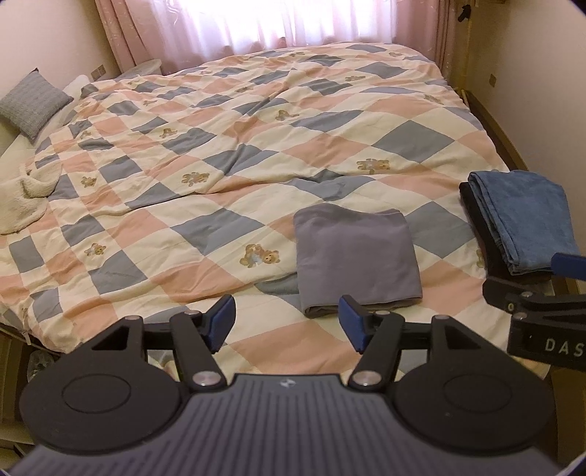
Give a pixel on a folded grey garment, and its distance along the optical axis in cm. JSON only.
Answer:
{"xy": [357, 258], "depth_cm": 48.2}

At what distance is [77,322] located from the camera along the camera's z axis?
0.48m

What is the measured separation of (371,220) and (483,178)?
0.27 meters

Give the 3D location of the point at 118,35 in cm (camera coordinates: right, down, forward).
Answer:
(-135.4, -159.2, 143.2)

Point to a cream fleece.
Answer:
[22, 197]

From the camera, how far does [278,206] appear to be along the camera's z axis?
23.92 inches

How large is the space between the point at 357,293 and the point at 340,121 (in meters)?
0.54

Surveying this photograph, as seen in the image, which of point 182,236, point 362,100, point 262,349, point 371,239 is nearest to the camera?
point 262,349

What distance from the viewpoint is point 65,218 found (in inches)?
27.38

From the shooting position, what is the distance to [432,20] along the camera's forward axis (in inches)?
49.79

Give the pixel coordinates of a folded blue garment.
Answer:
(523, 219)

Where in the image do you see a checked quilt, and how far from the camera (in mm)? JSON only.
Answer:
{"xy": [256, 154], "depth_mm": 753}

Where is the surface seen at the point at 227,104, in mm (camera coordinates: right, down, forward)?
(-219, -480, 920)

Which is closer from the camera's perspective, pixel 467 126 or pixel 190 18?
pixel 467 126

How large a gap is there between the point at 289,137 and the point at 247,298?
492mm

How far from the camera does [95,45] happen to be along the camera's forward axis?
1.41 m

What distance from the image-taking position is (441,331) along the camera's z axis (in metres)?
0.08

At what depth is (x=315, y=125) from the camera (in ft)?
2.54

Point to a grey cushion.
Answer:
(33, 104)

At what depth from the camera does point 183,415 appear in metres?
0.05

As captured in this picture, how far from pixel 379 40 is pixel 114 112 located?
5.900 ft

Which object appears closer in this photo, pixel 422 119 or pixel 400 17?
pixel 422 119
